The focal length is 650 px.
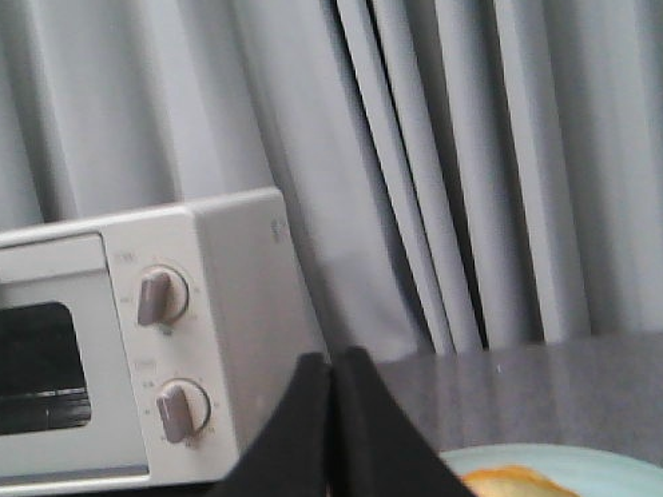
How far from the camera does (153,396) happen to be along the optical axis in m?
0.43

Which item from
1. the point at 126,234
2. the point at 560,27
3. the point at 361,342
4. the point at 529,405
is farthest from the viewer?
the point at 361,342

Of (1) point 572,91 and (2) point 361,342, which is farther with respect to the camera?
(2) point 361,342

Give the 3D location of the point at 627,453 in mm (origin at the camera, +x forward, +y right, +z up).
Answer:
(427, 190, -131)

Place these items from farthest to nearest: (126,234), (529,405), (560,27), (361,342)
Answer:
1. (361,342)
2. (560,27)
3. (529,405)
4. (126,234)

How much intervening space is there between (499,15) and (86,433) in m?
0.53

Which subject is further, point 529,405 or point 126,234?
point 529,405

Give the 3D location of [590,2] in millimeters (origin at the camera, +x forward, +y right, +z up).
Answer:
(633, 253, 241)

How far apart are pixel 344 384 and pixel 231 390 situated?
0.34 metres

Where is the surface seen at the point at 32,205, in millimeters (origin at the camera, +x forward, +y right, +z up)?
(789, -356, 52)

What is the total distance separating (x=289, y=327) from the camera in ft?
1.83

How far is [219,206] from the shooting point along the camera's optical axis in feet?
1.52

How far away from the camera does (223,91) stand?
2.359 feet

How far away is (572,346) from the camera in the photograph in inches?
25.60

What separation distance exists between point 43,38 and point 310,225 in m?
0.36

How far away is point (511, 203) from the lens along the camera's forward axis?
680 millimetres

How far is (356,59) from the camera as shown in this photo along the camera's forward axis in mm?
684

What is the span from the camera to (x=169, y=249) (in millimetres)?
421

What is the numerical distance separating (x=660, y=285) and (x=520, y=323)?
142mm

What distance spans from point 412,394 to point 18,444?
1.038 feet

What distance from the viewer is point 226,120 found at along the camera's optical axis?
71.8 cm

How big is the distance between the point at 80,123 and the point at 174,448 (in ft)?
1.50

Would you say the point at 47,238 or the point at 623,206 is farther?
the point at 623,206
